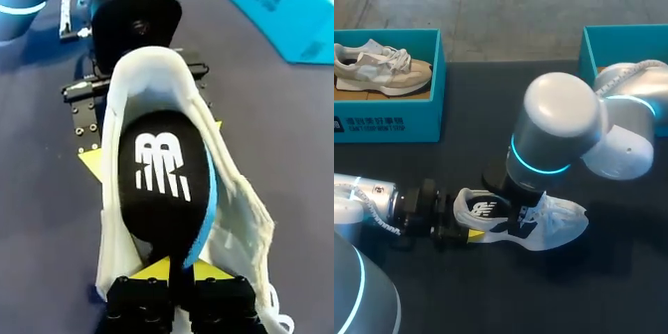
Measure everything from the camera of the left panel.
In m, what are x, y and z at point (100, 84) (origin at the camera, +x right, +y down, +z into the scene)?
(-0.058, -0.072, 0.165)

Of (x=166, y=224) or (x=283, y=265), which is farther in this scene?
(x=283, y=265)

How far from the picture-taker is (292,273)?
0.587 ft

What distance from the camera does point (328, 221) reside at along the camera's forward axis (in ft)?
0.66

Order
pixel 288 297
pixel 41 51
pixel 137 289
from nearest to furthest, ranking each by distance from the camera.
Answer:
pixel 137 289
pixel 288 297
pixel 41 51

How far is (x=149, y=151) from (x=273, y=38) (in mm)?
326

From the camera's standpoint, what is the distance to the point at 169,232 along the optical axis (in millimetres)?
105

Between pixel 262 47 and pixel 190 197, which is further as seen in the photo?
pixel 262 47

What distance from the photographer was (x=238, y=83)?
0.809 ft

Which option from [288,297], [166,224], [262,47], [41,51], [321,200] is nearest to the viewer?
[166,224]

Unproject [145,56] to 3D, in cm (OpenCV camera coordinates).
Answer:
(-1.2, -5.7, 9.7)

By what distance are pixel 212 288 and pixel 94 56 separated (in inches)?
11.46

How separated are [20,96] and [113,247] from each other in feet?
0.84

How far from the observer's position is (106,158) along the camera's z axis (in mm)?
110

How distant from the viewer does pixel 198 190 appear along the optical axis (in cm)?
10.8

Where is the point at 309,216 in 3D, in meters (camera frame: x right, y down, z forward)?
(0.168, 0.056, 0.200)

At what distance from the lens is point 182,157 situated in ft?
0.37

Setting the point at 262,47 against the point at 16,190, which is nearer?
the point at 16,190

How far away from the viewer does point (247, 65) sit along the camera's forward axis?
259 mm

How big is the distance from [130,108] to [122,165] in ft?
0.11

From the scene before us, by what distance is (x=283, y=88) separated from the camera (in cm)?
25.3

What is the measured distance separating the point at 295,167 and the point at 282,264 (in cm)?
11.6

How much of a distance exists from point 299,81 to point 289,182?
179 millimetres
